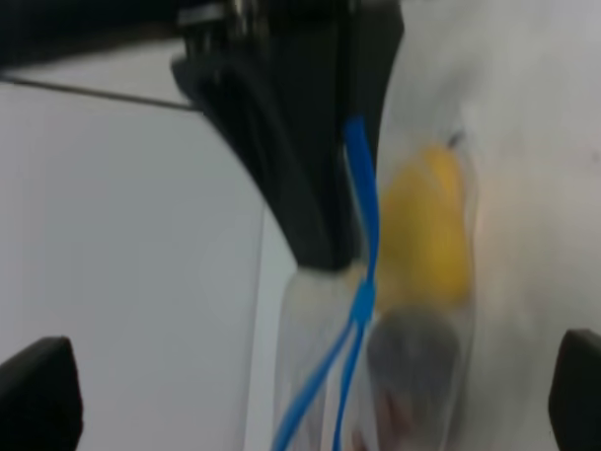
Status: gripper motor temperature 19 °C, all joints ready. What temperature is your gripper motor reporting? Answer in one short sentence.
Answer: My gripper motor is reporting 19 °C.
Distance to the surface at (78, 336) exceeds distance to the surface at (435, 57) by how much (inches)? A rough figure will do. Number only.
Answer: 8
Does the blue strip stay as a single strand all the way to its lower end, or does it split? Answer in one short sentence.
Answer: It splits into two strands towards its lower end.
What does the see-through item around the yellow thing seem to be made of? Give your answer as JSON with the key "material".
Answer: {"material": "plastic"}
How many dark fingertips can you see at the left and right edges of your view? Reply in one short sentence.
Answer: I can see two dark fingertips, one at each side.
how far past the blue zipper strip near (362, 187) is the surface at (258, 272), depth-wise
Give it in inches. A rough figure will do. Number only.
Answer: 16
